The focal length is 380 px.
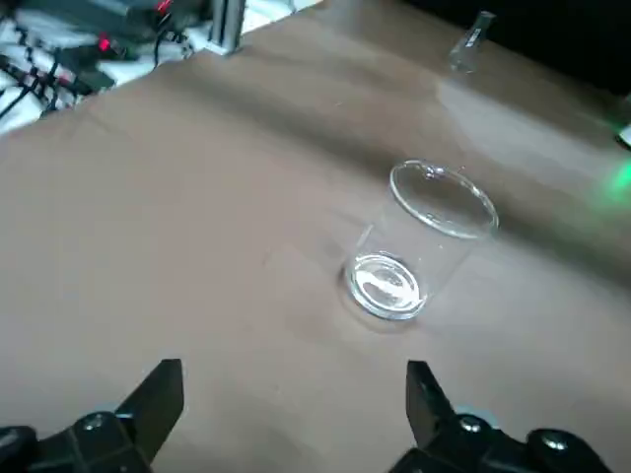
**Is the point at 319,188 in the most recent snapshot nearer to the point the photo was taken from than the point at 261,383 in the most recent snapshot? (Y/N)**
N.

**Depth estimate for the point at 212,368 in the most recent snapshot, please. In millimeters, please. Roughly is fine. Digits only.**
279

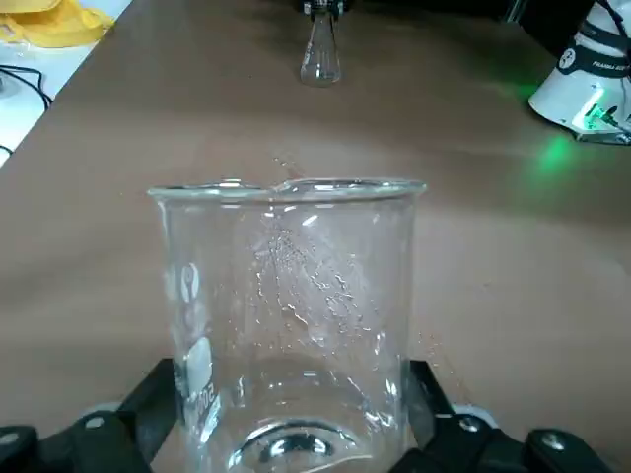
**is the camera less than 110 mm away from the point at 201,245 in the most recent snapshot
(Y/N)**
N.

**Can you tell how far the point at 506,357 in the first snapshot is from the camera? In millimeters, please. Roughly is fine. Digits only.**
376

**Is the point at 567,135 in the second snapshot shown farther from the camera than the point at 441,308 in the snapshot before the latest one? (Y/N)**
Y.

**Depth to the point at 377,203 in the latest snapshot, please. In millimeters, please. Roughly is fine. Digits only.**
298

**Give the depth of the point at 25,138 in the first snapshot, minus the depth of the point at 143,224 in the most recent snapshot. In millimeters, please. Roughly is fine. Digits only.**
-108

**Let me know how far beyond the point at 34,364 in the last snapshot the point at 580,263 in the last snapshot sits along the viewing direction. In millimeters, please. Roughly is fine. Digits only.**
184

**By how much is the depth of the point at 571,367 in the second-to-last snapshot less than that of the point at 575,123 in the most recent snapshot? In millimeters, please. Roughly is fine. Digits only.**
388

